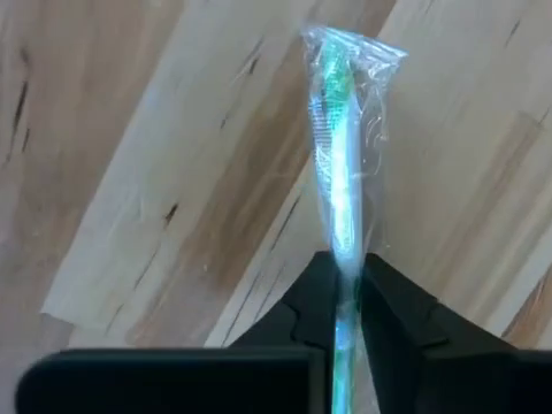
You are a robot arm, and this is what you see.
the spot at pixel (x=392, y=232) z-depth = 95 mm
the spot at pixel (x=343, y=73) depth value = 82 mm
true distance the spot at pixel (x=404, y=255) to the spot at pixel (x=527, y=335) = 52 mm
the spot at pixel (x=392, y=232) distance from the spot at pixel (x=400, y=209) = 6 mm
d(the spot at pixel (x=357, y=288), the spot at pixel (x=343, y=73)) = 51 mm
